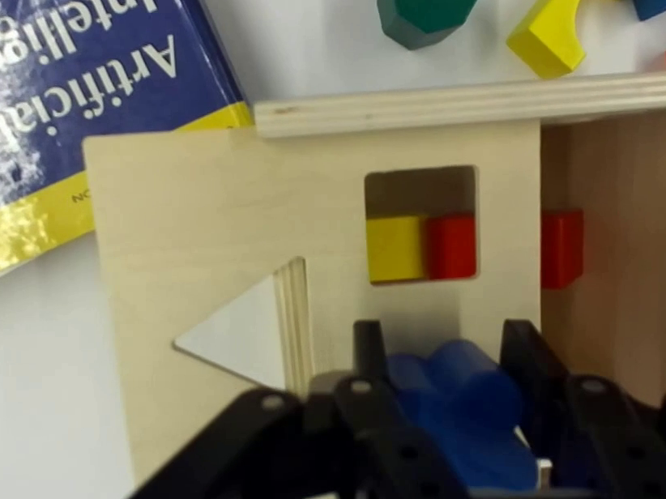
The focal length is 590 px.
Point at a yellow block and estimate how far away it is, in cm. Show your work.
Position in the image: (544, 45)
Endpoints: (507, 42), (576, 36)
Size in pixels = √((576 - 507)² + (42 - 36)²) = 69 px
Real size ≈ 3.3 cm
Distance from the camera = focal length × real size / size in pixels = 590 × 3.3 / 69 = 28.2 cm
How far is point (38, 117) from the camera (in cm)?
24.6
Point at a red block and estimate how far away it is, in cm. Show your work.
Position in the image: (563, 221)
Endpoints: (562, 211), (562, 287)
Size in pixels = 287 - 211 = 76 px
Real size ≈ 3.1 cm
Distance from the camera = focal length × real size / size in pixels = 590 × 3.1 / 76 = 24.1 cm
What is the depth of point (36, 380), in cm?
31.9
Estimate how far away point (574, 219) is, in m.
0.250
